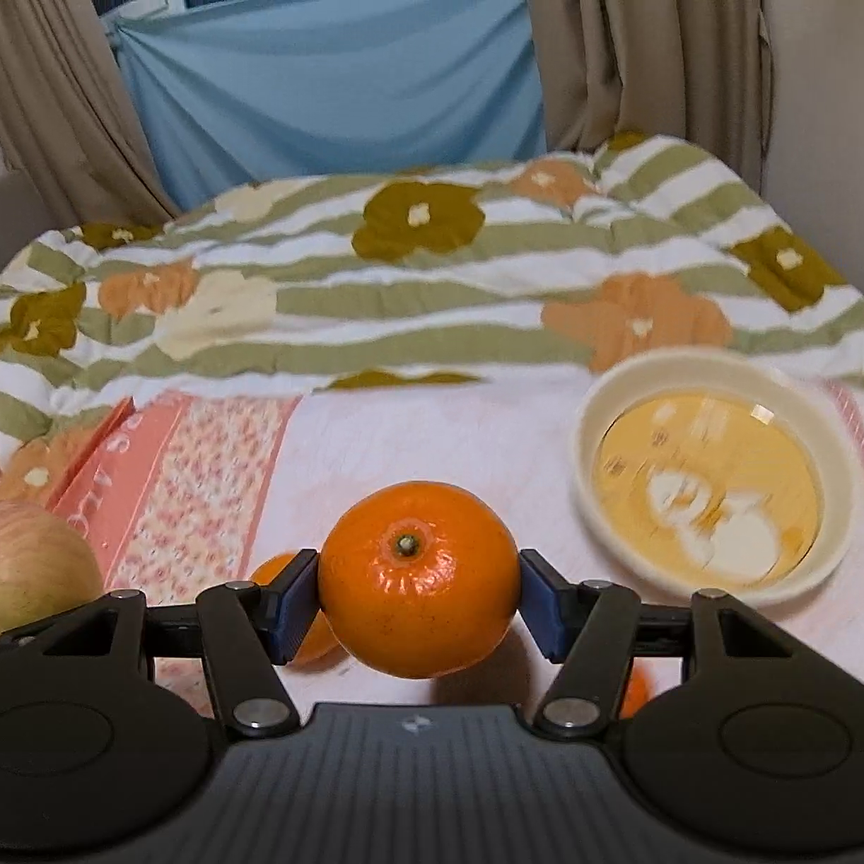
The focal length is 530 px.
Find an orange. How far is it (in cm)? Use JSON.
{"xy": [419, 579], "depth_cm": 11.6}
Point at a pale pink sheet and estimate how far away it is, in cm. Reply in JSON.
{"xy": [477, 452], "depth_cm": 35.9}
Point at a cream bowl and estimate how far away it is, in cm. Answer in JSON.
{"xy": [827, 452], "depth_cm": 27.5}
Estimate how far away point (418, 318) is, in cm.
78.2
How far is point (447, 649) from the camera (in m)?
0.116
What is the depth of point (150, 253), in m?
1.119
